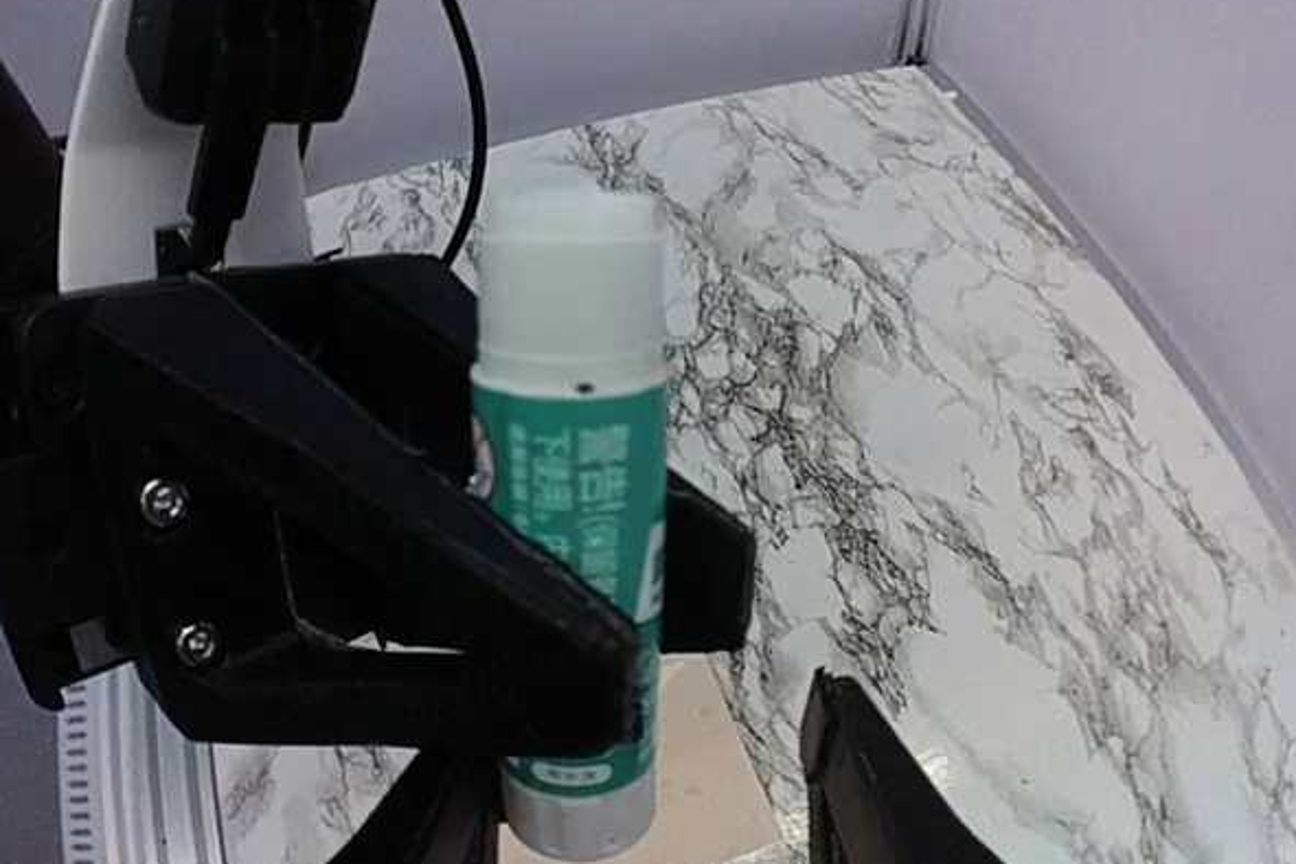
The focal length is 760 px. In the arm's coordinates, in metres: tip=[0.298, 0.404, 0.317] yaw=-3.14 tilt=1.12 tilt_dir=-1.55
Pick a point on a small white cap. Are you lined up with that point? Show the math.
Small white cap: at (569, 253)
Spot straight below the gripper: (639, 732)
Error right in the image ~ -0.004 m
Error up in the image ~ 0.028 m
Image right, in the arm's axes = (cos(yaw), sin(yaw)) = (cos(-3.14), sin(-3.14)) = (-1.000, -0.002)
Image up, in the arm's axes = (-sin(yaw), cos(yaw)) = (0.002, -1.000)
Move = error right * image right + error up * image up = -0.004 * (-1.000, -0.002) + 0.028 * (0.002, -1.000) = (0.004, -0.028) m
New position = tip + move = (0.298, 0.404) + (0.004, -0.028) = (0.302, 0.376) m
Distance to move = sqrt(0.004**2 + (-0.028)**2) = 0.028 m
Lined up (within 0.02 m)? 0.028 >= 0.02, so no
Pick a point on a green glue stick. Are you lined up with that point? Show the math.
Green glue stick: at (569, 373)
Spot straight below the gripper: (639, 732)
Error right in the image ~ -0.004 m
Error up in the image ~ 0.021 m
Image right, in the arm's axes = (cos(yaw), sin(yaw)) = (cos(-3.14), sin(-3.14)) = (-1.000, -0.002)
Image up, in the arm's axes = (-sin(yaw), cos(yaw)) = (0.002, -1.000)
Move = error right * image right + error up * image up = -0.004 * (-1.000, -0.002) + 0.021 * (0.002, -1.000) = (0.004, -0.021) m
New position = tip + move = (0.298, 0.404) + (0.004, -0.021) = (0.302, 0.383) m
Distance to move = sqrt(0.004**2 + (-0.021)**2) = 0.021 m
Lined up (within 0.02 m)? 0.021 >= 0.02, so no
